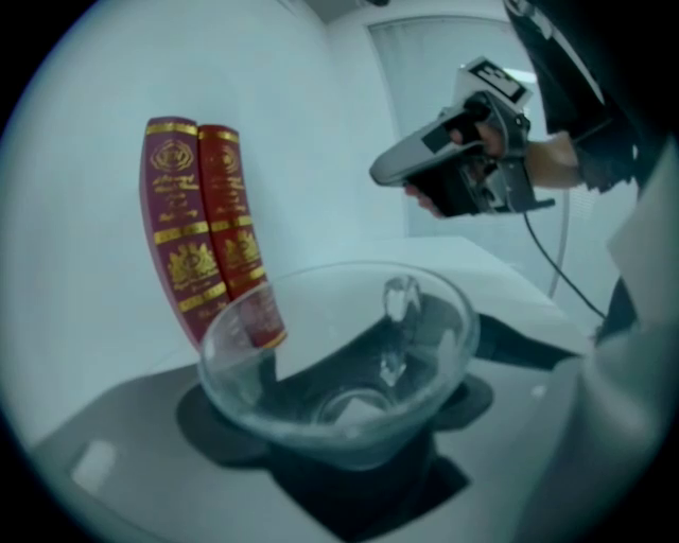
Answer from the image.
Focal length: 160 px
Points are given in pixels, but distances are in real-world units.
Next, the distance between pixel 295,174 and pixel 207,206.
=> ~41.7 cm.
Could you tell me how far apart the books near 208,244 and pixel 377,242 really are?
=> ~79.3 cm.
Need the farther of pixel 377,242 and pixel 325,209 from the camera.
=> Pixel 377,242.
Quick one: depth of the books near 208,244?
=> ~12.1 cm.
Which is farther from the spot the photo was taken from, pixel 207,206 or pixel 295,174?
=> Pixel 295,174.
